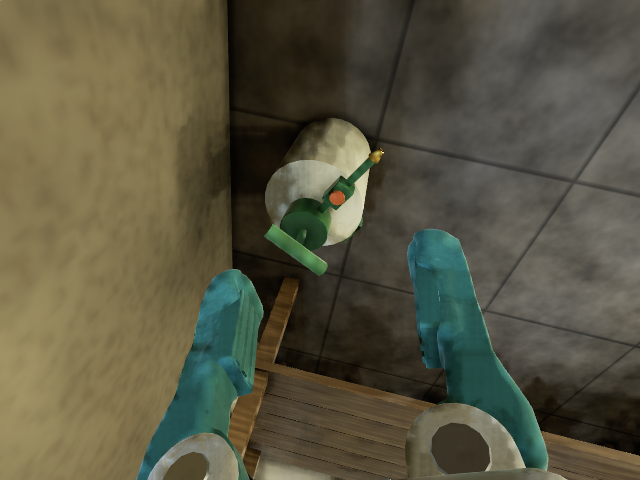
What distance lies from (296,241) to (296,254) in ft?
0.063

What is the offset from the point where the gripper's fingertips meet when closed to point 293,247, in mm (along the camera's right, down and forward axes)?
(-41, -3, 355)

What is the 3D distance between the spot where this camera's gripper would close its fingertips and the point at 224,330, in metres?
0.041

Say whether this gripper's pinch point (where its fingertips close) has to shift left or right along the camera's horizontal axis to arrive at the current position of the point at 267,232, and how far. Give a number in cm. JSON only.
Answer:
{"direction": "left", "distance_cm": 7.5}

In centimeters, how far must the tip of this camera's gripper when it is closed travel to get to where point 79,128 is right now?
36.4

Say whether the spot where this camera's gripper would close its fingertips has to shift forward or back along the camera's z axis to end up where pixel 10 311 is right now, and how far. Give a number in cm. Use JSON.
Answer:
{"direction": "forward", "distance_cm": 20.0}

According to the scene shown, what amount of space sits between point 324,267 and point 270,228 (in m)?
0.096

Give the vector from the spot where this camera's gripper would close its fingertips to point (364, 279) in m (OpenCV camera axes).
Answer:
(0.118, 0.095, 0.819)

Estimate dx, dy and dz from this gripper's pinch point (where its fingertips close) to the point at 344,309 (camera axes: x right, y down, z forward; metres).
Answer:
(0.070, 0.196, 0.907)

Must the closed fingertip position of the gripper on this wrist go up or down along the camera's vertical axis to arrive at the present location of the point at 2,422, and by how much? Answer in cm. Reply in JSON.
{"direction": "down", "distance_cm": 16.9}

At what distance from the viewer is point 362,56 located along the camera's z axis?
2.022 feet

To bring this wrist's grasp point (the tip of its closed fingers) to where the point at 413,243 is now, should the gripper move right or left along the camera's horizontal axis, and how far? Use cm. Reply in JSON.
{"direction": "right", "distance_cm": 2.6}

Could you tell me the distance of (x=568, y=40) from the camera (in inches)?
21.63

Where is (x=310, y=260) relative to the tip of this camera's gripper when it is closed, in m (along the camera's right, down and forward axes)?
(-0.017, 0.016, 0.363)

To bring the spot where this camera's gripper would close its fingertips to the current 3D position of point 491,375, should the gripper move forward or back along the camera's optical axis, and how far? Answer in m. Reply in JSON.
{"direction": "back", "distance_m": 0.055}

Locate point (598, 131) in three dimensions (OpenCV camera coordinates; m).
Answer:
(0.504, -0.196, 0.620)

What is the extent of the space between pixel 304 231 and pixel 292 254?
0.051 meters

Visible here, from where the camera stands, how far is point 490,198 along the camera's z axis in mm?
734

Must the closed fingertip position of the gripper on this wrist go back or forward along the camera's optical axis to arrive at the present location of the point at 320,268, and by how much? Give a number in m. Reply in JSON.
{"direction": "forward", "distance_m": 0.368}

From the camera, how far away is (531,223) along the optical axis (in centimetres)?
75.1
